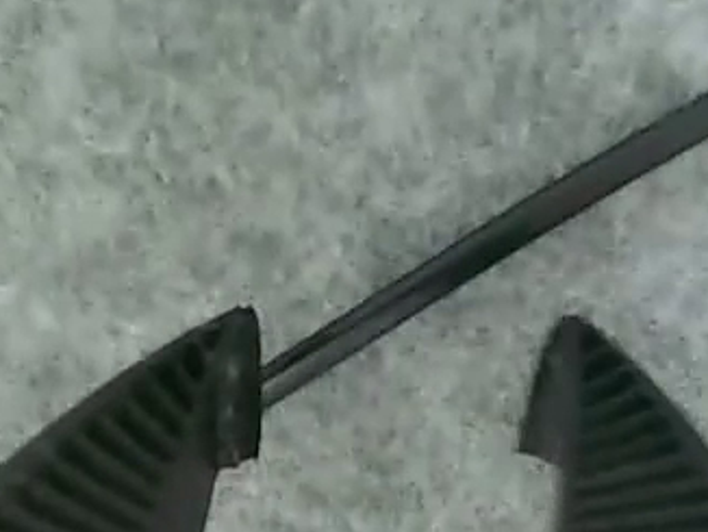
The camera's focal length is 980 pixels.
Is the camera closer to pixel (x=511, y=203) than to pixel (x=659, y=428)? Yes or no?
No.

Measure pixel (x=659, y=428) to pixel (x=635, y=352), straight line. I need it in m.
0.028 m.

What depth does the camera see pixel (x=259, y=183) at (m)?
0.129 m.

